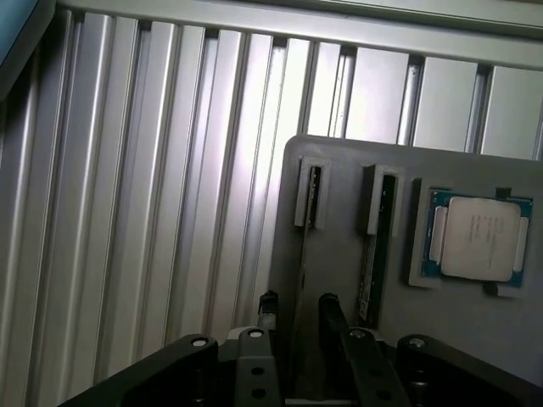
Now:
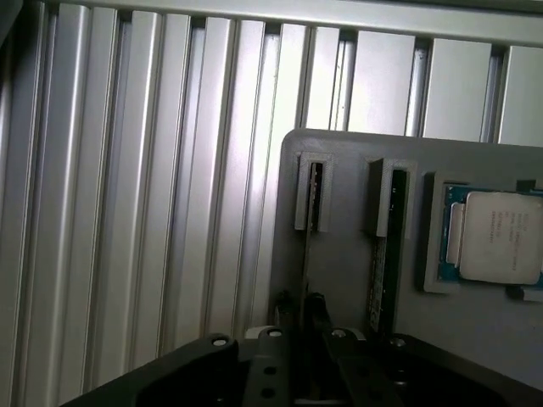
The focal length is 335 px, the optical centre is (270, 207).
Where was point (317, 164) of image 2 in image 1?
[316, 168]
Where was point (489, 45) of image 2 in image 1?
[475, 64]
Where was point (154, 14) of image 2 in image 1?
[172, 25]
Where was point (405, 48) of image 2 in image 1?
[400, 65]
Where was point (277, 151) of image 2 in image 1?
[280, 154]
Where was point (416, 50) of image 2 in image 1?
[409, 66]
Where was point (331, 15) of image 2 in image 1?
[333, 32]
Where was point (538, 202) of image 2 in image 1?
[513, 208]
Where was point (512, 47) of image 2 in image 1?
[496, 67]
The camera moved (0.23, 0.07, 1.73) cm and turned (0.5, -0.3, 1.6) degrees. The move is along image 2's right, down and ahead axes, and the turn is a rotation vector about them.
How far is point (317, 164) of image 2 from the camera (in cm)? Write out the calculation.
In image 1: (316, 168)
Lens distortion: small
Without the rotation = (316, 168) rotated by (-0.5, 0.3, -1.6) degrees = (317, 170)
Shift in y = 170 - 164 = 6 px, too small to triangulate
Depth ≈ 14.9 cm
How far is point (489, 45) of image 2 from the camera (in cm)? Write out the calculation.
In image 1: (475, 64)
Lens distortion: small
Without the rotation = (475, 64) rotated by (-0.5, 0.3, -1.6) degrees = (473, 61)
Shift in x = 473 - 489 = -16 px
Pixels from centre = 473 - 270 = 203 px
Depth = (focal length * move right - pixels from centre * move ahead) / shift = (335 * 0.23 - 203 * 1.73) / (-16) = (77.05 - 351.19) / (-16) = -274.14 / (-16) = 17.1 cm
